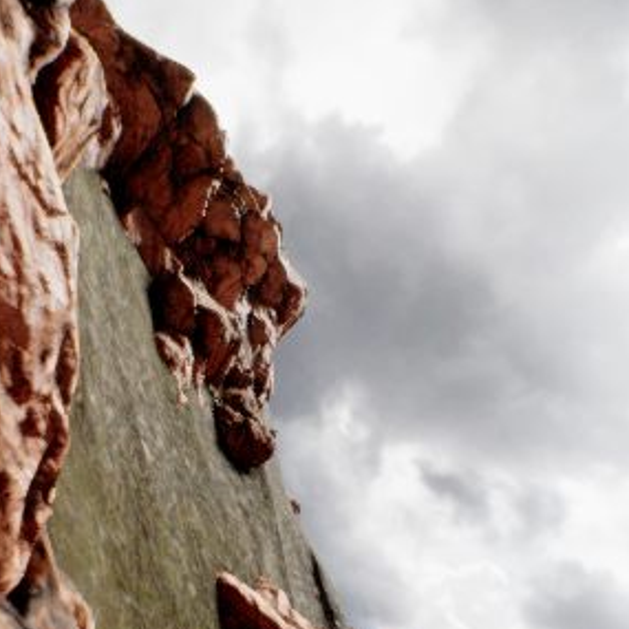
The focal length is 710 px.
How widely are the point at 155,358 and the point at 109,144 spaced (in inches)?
575

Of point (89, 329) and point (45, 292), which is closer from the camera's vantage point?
point (45, 292)

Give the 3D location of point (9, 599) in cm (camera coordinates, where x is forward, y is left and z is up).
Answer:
(1363, 639, -593)

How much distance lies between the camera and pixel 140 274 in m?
54.3

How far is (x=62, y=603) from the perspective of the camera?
50.2ft

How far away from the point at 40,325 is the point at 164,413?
44968 mm

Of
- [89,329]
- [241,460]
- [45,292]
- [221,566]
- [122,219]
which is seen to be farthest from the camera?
[241,460]

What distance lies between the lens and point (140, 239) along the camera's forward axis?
183ft

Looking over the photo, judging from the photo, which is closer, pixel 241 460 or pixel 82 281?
pixel 82 281

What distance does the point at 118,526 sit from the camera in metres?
32.8

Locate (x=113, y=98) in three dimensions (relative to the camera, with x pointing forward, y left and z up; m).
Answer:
(53.06, 14.33, 14.66)

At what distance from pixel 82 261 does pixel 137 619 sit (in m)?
19.6

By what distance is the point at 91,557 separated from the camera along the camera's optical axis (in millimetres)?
27929

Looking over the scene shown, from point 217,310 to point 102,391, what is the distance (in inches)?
977

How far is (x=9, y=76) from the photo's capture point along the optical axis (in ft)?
16.4

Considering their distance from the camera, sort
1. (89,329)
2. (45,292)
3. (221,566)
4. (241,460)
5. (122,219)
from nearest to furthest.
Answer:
(45,292)
(89,329)
(221,566)
(122,219)
(241,460)

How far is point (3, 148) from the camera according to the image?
4.75 meters

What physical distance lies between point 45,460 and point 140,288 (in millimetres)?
49550

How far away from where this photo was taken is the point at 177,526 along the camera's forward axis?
4107 cm

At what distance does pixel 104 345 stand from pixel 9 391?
36019 mm

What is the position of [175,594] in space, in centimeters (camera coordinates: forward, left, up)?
(3570, 755, -1514)

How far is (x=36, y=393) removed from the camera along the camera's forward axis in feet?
16.1

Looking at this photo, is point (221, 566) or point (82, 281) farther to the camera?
point (221, 566)
